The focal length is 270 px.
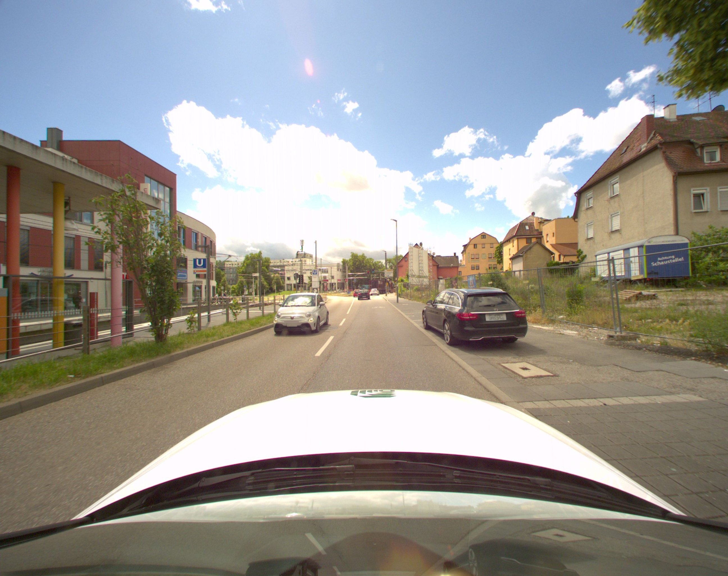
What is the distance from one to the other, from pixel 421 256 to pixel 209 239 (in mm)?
35248

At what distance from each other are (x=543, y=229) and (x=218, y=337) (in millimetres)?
65111

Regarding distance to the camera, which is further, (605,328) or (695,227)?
(695,227)

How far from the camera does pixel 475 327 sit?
20.3 ft

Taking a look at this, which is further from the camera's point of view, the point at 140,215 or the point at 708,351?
the point at 140,215

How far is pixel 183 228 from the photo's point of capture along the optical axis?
23.6 feet

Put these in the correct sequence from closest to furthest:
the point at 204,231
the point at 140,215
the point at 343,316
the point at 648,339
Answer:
the point at 648,339 < the point at 140,215 < the point at 343,316 < the point at 204,231

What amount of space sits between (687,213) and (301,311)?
2548 cm

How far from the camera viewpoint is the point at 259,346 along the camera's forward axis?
25.4 feet

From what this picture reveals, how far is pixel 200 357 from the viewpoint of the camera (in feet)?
21.0

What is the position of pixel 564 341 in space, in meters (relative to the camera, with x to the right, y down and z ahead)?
(4.97, 1.37, 6.91)

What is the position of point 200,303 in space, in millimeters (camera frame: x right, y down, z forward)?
(-6275, 647, 10143)

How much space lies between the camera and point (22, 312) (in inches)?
284

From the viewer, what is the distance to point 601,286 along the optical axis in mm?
19799

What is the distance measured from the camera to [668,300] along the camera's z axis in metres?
12.4

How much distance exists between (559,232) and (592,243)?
2790 cm

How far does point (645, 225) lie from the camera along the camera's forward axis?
20.4m

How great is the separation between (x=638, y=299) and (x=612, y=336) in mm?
10267

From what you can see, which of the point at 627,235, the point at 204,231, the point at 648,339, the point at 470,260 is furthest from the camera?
the point at 470,260

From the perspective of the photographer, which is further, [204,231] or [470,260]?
[470,260]

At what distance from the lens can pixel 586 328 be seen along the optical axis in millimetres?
8184

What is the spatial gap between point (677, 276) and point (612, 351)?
17.0 m

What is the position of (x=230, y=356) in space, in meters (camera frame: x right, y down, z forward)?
(-3.28, 1.64, 6.44)
